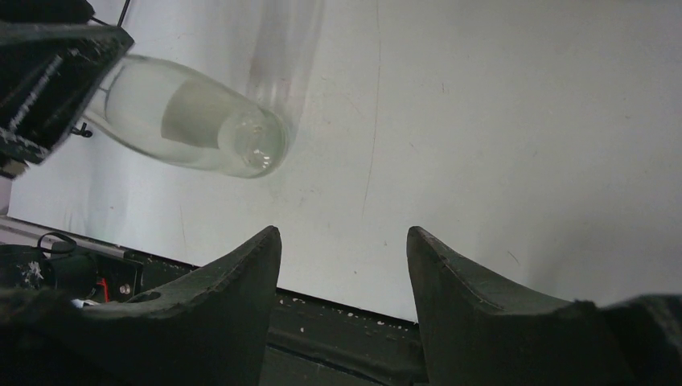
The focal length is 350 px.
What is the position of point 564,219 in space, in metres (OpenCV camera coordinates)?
(0.190, 0.022, 0.296)

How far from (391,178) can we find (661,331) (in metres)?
0.33

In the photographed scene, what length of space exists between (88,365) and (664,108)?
0.38 metres

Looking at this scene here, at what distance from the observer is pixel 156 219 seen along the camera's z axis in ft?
1.57

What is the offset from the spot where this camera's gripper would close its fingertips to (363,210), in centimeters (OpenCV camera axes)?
(2.1, 0.0, 21.6)

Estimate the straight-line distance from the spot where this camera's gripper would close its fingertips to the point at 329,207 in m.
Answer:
0.23

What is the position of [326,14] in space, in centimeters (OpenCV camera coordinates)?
(-2.0, -20.5, 39.5)

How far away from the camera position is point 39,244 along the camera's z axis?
1.687 ft

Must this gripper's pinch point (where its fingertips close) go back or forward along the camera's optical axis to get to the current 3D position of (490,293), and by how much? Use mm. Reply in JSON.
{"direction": "back", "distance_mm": 72}

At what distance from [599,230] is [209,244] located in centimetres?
41.6

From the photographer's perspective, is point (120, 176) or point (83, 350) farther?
point (120, 176)

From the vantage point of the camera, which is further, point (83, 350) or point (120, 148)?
point (120, 148)

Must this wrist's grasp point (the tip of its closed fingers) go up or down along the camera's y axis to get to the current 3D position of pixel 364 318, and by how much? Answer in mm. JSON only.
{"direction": "down", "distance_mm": 111}

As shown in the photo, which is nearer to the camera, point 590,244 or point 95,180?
point 590,244

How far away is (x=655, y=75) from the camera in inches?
10.92

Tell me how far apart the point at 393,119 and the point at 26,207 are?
2.160ft

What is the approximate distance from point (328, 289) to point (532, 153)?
0.791 ft

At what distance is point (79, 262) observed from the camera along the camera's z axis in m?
0.48

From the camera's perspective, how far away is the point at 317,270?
1.250 ft

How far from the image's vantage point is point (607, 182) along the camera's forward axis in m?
0.28

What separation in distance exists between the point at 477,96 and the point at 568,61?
7.9cm

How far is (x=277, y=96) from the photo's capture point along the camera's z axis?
414mm

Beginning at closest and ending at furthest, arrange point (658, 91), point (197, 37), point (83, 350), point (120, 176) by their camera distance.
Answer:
point (83, 350)
point (658, 91)
point (197, 37)
point (120, 176)

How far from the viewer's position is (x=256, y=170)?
396 millimetres

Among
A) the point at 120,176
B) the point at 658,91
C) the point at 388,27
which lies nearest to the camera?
the point at 658,91

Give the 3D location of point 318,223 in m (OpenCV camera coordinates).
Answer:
(-0.029, 0.034, 0.384)

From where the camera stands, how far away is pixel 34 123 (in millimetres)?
181
